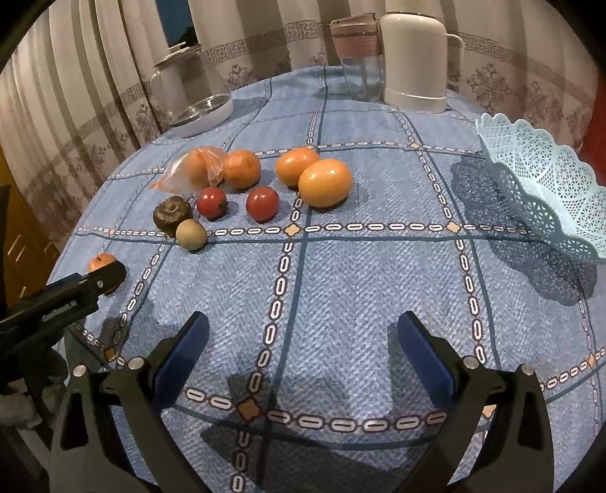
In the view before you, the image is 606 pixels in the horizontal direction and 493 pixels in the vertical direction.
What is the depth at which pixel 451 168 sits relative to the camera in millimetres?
197

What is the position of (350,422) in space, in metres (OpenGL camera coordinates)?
(0.024, -0.083, -0.086)

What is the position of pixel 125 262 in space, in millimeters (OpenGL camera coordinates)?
(-185, -15, -195)

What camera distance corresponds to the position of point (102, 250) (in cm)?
21.8

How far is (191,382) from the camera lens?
0.110 m

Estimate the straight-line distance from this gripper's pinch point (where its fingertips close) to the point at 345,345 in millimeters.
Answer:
31

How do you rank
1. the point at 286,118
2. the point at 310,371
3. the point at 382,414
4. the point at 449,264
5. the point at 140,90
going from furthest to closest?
the point at 140,90 > the point at 286,118 > the point at 449,264 > the point at 310,371 > the point at 382,414

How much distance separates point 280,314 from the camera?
5.39 inches

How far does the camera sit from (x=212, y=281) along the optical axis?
0.161 m

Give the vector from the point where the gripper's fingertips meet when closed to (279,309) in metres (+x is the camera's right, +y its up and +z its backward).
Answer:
(-0.014, -0.001, -0.010)

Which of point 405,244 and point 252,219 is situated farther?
point 252,219

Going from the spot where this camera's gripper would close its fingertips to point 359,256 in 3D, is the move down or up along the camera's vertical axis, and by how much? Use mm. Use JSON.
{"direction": "up", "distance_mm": 31}

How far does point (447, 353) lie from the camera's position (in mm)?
68

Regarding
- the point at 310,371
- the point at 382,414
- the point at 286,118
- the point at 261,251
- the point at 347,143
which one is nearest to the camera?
the point at 382,414

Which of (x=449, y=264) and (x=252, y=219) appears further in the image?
(x=252, y=219)

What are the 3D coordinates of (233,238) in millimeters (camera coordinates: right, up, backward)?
(-55, 8, -186)

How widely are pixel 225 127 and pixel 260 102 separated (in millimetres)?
121

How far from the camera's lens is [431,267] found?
13.6 cm

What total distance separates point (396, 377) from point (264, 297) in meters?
0.093

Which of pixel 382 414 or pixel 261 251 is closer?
pixel 382 414

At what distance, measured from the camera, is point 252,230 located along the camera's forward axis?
0.188m

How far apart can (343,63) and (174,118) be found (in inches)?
15.54

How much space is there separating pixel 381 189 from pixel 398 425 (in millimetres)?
177

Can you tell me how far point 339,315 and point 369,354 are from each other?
0.095ft

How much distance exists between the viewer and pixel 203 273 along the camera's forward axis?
167 mm

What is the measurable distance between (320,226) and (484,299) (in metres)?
0.131

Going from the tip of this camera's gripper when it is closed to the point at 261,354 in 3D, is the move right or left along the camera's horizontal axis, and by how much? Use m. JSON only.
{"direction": "left", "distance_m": 0.023}
